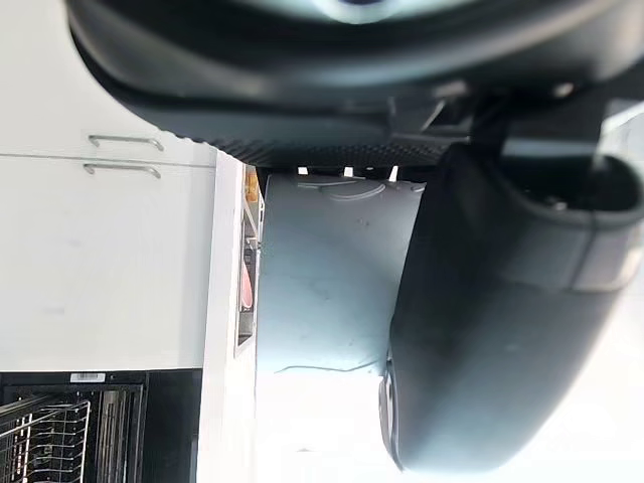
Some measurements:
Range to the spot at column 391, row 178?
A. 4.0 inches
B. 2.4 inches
A
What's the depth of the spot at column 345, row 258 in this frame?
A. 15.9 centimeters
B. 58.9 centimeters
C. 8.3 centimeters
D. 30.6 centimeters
C
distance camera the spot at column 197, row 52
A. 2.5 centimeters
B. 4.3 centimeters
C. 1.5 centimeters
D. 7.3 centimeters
B
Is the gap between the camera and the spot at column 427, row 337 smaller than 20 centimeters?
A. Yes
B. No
A
